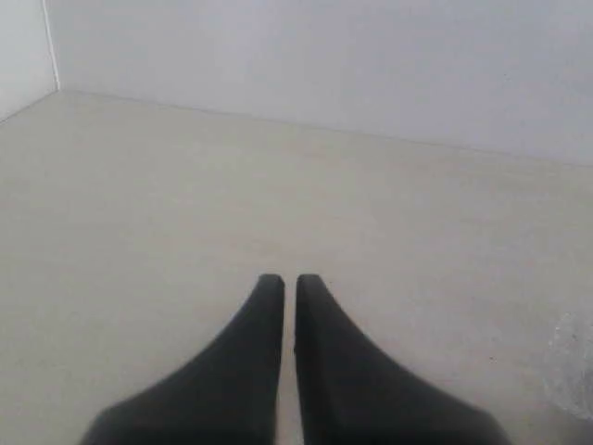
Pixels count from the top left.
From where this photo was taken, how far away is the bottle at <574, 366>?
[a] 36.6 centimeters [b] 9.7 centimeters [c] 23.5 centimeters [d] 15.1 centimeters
[a]
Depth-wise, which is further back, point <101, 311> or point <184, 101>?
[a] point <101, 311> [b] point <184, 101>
[b]
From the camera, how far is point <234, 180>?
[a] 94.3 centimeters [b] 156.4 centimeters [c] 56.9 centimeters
[c]
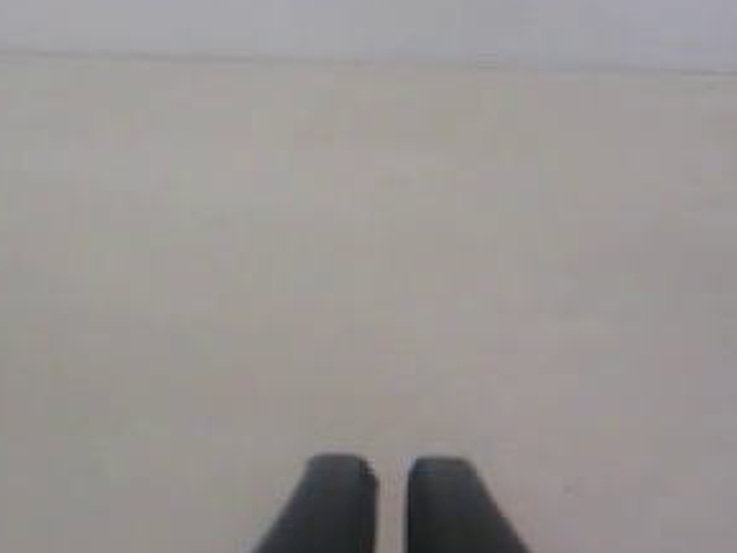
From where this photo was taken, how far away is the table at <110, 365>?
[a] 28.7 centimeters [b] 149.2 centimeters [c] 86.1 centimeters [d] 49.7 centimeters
[d]
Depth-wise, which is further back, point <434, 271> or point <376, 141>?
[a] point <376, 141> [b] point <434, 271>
[a]
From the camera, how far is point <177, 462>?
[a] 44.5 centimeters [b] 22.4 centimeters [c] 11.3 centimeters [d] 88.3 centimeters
[a]
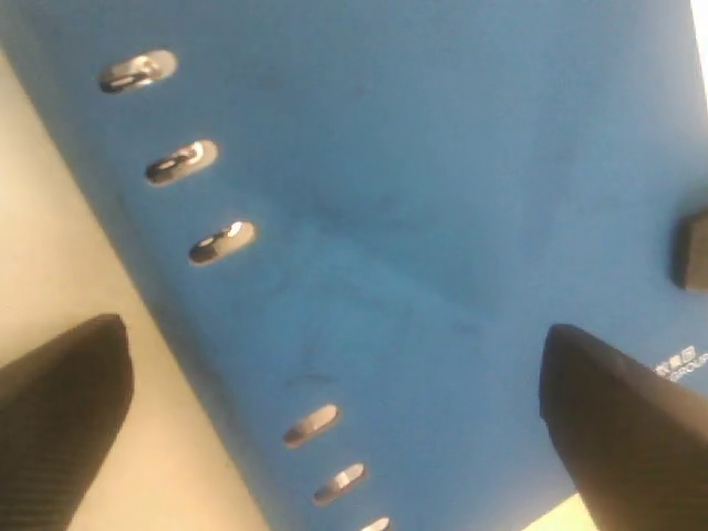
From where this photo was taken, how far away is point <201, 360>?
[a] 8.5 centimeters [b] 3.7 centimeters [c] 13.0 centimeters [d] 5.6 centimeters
[c]
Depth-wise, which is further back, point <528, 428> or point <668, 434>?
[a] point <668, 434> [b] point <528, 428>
[b]
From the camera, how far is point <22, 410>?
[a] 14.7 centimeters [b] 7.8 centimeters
[b]
